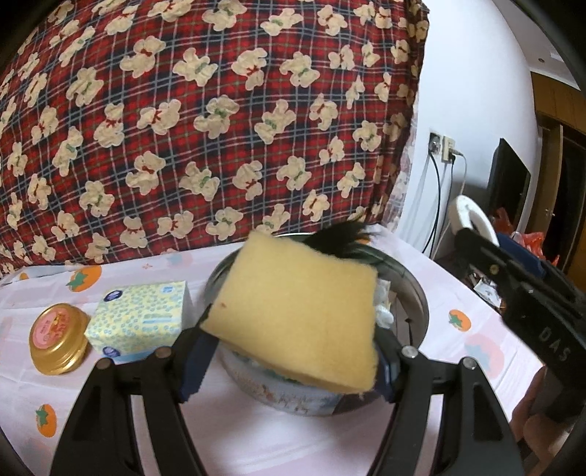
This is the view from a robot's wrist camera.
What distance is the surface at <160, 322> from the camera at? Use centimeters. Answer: 19.8 centimeters.
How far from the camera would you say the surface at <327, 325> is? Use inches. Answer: 3.3 inches.
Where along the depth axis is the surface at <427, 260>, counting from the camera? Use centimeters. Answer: 43.4 centimeters.
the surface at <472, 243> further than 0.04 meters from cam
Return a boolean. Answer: True
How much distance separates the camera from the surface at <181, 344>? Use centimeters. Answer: 7.7 centimeters.
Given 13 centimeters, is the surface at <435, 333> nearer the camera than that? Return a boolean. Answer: False
